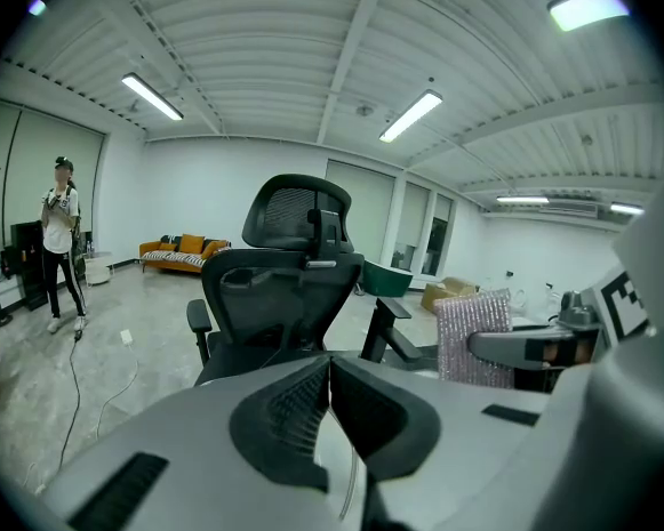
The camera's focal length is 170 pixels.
**Check whether the distance from the camera to pixel (374, 266) exceeds 7 meters. (yes/no)**
no

**Is it pixel (271, 345) or pixel (220, 206) that's closer to the camera? Reply in plain English.**
pixel (271, 345)

**What distance separates pixel (306, 355) from pixel (309, 194), in meters? Reply in plain English.**
About 0.41 meters, straight-line.

